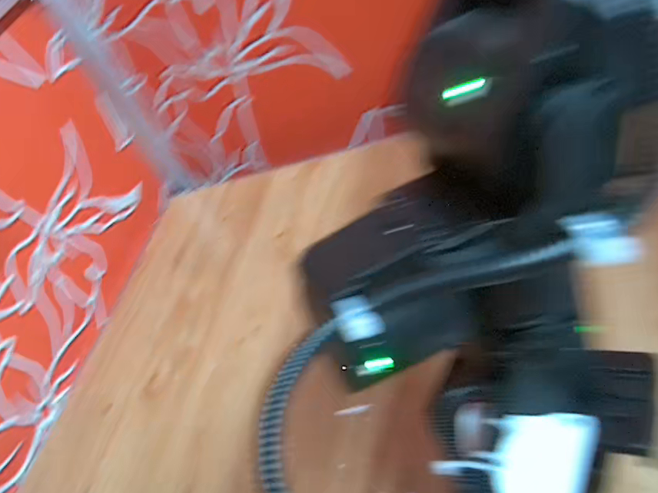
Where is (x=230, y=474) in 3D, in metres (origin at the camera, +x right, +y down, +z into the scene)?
(-0.093, 0.203, 0.474)

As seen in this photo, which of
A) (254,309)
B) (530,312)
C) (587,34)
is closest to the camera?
(587,34)

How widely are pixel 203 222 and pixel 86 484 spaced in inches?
15.75

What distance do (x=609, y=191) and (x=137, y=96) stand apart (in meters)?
0.777

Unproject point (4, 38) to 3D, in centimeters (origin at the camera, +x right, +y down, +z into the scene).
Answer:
(-45.2, -27.8, 65.7)

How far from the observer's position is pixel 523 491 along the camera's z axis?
25.3cm

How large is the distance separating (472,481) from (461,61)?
174 millimetres

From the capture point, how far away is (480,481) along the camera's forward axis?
0.262 m

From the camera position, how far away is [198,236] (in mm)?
768

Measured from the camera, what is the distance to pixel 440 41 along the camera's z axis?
236mm

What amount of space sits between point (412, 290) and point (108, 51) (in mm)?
741

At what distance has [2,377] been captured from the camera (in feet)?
1.932

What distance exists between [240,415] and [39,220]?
16.19 inches

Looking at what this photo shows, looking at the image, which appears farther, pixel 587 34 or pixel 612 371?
pixel 612 371

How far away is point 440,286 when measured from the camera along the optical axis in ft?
0.782

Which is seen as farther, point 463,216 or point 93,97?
point 93,97

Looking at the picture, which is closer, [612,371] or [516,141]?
[516,141]

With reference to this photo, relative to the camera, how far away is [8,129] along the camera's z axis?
64.5 cm

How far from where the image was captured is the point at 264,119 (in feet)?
2.762

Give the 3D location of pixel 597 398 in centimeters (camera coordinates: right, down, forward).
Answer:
(12.5, 7.2, 29.6)

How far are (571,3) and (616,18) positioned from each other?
0.018m

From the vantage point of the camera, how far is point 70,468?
0.548m

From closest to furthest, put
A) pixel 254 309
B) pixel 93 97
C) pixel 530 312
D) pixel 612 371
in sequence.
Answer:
pixel 530 312
pixel 612 371
pixel 254 309
pixel 93 97
